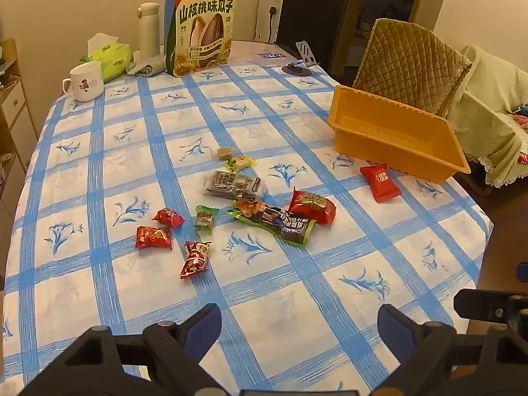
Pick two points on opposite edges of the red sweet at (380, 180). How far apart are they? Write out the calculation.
Actual span ≈ 6.1 cm
Opposite edges: (372, 166), (390, 199)
Span in pixels = √((390 - 372)² + (199 - 166)²) = 38 px
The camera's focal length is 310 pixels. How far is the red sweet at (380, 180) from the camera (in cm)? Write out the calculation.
Distance = focal length × actual span / span in pixels = 310 × 6.1 / 38 = 49.8 cm
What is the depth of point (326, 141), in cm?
55.5
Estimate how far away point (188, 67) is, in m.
0.67
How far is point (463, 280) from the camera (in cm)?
39.5
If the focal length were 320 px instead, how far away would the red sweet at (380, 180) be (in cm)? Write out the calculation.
Distance = focal length × actual span / span in pixels = 320 × 6.1 / 38 = 51.4 cm
